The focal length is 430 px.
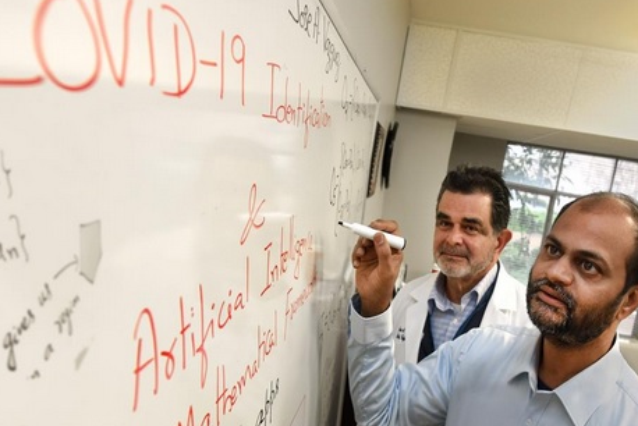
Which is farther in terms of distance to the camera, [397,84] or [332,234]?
[397,84]

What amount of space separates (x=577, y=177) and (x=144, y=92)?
397 cm

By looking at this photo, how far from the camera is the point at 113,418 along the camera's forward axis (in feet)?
0.90

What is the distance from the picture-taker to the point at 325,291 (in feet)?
3.15

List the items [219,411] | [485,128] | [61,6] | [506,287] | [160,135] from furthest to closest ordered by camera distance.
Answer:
1. [485,128]
2. [506,287]
3. [219,411]
4. [160,135]
5. [61,6]

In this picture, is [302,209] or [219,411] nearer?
[219,411]

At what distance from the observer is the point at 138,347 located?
29cm

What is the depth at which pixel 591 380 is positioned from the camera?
79 cm

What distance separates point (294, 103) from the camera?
54 cm

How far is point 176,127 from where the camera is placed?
1.00ft

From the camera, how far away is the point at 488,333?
3.31ft

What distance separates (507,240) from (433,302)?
0.34 m

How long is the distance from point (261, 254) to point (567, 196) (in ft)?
12.0

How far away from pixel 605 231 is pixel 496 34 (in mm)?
1860

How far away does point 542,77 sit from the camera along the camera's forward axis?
2.36 metres

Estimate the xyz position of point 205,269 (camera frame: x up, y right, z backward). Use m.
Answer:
(-0.05, -0.10, -0.37)

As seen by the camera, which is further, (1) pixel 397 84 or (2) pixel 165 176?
(1) pixel 397 84

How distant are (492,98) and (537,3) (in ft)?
1.87

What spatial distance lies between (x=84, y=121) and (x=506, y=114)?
248cm

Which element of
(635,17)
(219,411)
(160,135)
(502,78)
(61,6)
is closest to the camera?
(61,6)

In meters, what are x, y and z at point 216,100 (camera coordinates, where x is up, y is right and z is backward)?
(0.09, -0.09, -0.35)

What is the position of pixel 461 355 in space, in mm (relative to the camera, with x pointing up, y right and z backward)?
(-324, 319, -992)

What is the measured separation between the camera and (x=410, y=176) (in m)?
2.61
